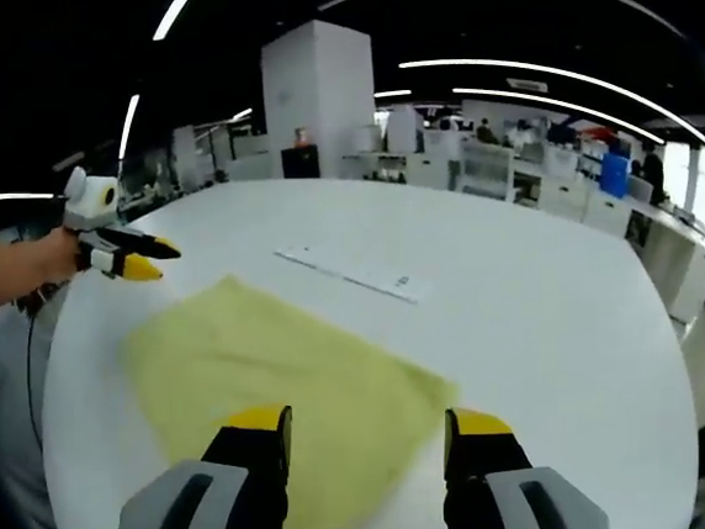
**depth check: the spot at x=460, y=405 beyond the spot at x=344, y=68?
1) No 2) Yes**
1)

**whether the spot at x=380, y=284 is farther from the viewer than the spot at x=514, y=339
1) No 2) Yes**
2)

**Which of the two, the spot at x=583, y=318 or the spot at x=195, y=202, is further from the camera?
1) the spot at x=583, y=318 2) the spot at x=195, y=202**
2)

**Checking: how far is the spot at x=195, y=202 from the spot at x=514, y=339?
1) 90.6 centimetres 2) 54.9 centimetres 3) 246.3 centimetres 4) 149.3 centimetres**
4)

**How far off is the spot at x=364, y=349 from the spot at x=344, y=68?
1) 517.5 centimetres 2) 333.5 centimetres**
2)

**how far away is the spot at x=364, y=349 from the camera in this shot
1) 6.1 centimetres 2) 24.3 centimetres 3) 12.2 centimetres 4) 48.4 centimetres**
2)

